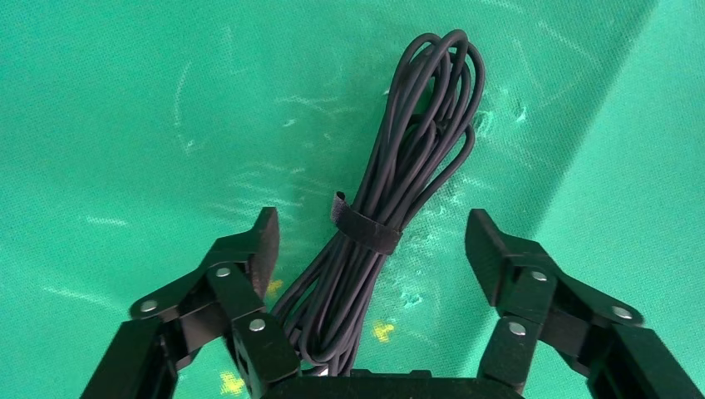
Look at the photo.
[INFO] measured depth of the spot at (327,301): 16.2 cm.
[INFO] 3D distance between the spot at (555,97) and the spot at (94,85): 21.8 cm.
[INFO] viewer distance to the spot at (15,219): 17.8 cm.
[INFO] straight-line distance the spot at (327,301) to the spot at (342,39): 11.9 cm.
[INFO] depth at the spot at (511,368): 7.7 cm.
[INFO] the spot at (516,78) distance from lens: 17.0 cm.
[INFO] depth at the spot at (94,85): 16.7 cm.
